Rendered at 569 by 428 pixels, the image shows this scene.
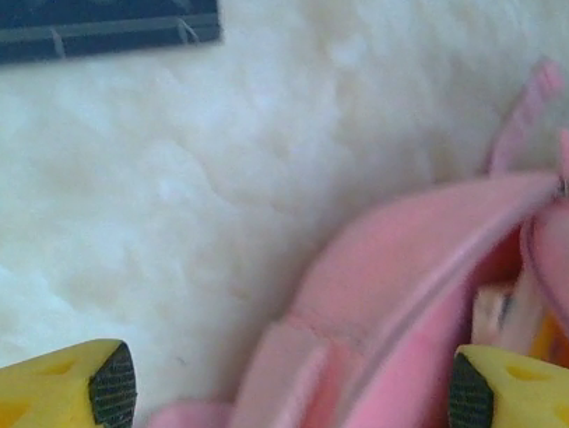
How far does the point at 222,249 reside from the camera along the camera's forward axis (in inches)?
9.86

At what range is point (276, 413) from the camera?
22.4 cm

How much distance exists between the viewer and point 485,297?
0.301 metres

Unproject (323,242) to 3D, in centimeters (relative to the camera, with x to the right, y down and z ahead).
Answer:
(2.0, 1.4, 28.7)

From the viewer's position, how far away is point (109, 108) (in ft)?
0.693

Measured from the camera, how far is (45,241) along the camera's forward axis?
20.3cm

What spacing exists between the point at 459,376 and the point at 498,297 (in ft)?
0.721

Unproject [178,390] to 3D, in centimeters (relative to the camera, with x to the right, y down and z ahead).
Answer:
(-4.6, 7.6, 24.5)

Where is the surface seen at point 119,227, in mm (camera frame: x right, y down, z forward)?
(-65, 5, 220)

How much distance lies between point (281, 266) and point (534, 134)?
24.7 cm

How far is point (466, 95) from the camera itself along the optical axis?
35.0 centimetres

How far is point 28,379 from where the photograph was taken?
0.078 m

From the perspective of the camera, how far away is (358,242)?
0.266 meters

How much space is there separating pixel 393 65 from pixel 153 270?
0.175m

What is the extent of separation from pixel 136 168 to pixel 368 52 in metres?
0.145

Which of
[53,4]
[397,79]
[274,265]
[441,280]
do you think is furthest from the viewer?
[397,79]

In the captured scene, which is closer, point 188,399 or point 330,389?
point 330,389

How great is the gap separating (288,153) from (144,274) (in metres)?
0.089

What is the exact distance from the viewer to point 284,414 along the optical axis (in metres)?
0.222

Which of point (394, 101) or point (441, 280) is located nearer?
point (441, 280)

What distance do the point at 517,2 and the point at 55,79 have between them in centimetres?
32.4

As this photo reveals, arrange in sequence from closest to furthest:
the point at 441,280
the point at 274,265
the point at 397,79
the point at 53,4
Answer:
the point at 53,4 → the point at 441,280 → the point at 274,265 → the point at 397,79

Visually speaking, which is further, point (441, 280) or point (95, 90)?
point (441, 280)
